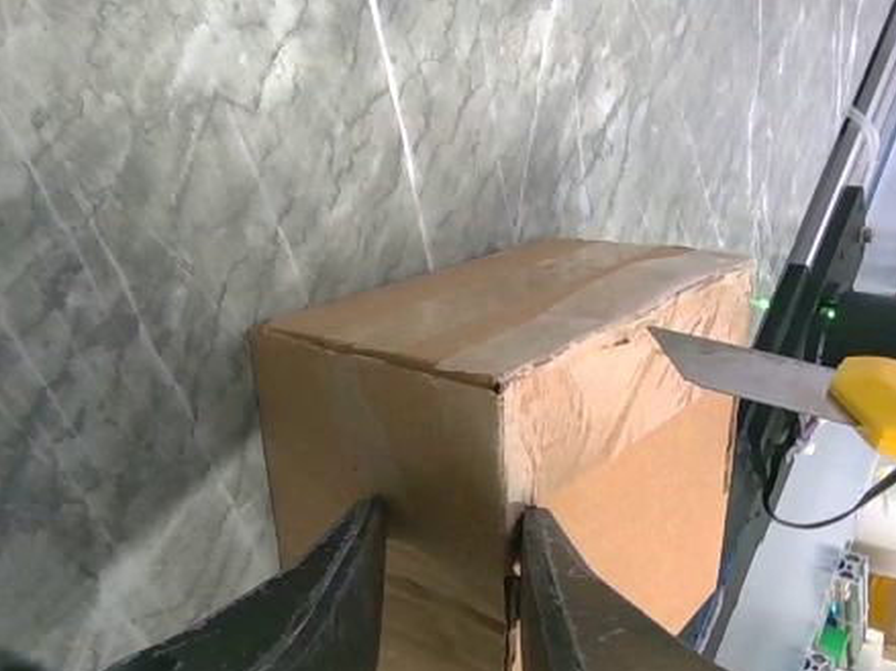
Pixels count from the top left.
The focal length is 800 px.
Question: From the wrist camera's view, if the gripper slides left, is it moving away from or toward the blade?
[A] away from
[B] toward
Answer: [A] away from

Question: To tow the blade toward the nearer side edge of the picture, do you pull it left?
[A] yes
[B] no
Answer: [B] no

